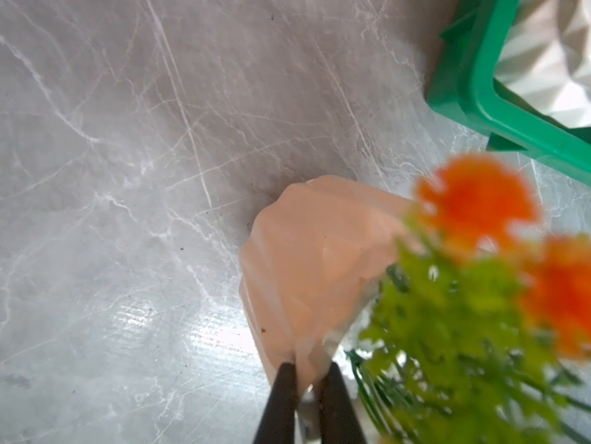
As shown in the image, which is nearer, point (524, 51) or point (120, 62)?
point (524, 51)

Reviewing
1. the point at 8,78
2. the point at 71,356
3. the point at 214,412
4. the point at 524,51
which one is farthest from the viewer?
the point at 214,412

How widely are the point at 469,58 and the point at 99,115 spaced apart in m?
0.187

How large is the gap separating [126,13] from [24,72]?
57 millimetres

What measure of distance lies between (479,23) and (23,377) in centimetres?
29.3

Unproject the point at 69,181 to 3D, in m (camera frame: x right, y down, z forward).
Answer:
(-0.119, -0.021, 0.171)

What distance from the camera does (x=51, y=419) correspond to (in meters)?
0.194

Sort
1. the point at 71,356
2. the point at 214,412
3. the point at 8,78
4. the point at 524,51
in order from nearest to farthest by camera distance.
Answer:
1. the point at 524,51
2. the point at 8,78
3. the point at 71,356
4. the point at 214,412

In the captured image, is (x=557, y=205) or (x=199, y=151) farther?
(x=557, y=205)

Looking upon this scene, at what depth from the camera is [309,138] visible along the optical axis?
0.186 meters

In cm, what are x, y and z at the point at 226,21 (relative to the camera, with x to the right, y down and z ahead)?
(-3.8, -10.3, 16.7)

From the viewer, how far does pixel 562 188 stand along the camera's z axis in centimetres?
22.2

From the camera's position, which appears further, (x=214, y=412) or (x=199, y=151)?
(x=214, y=412)

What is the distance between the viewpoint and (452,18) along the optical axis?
18.6 cm

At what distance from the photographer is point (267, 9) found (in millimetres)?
169

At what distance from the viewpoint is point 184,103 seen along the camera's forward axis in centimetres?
17.2

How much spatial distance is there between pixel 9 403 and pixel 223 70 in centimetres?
21.1

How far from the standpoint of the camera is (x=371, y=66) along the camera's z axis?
0.184m

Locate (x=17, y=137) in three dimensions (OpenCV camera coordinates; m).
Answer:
(-0.141, -0.041, 0.164)

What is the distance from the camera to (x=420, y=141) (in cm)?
19.8

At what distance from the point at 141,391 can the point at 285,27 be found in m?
0.219

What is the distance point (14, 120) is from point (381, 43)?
0.666ft

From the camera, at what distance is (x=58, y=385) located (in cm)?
19.1
